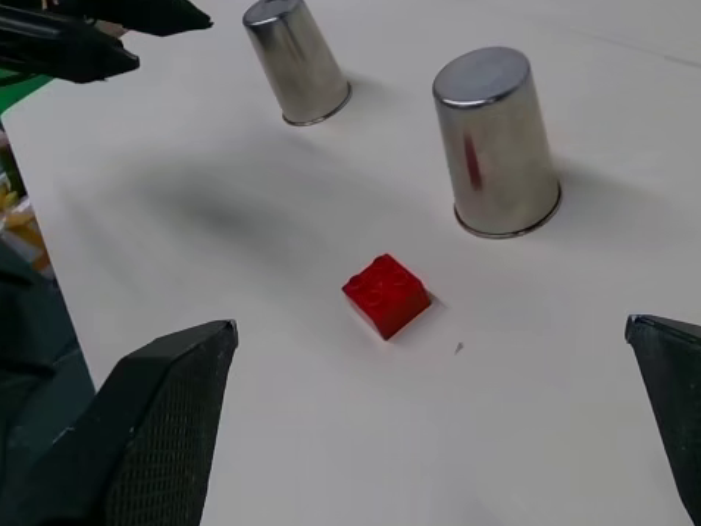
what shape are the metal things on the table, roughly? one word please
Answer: cylindrical
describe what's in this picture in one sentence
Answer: a small red toy brick sits on a white table near two upside-down metal cups, with black gripper fingers at the edges of the view.
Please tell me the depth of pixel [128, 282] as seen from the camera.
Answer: Approximately 380 mm.
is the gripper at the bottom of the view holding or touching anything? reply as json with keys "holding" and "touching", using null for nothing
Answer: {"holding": null, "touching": null}
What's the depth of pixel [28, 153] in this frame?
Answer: Approximately 573 mm.
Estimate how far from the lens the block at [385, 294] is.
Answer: Approximately 272 mm.
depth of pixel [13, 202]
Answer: Approximately 1504 mm.
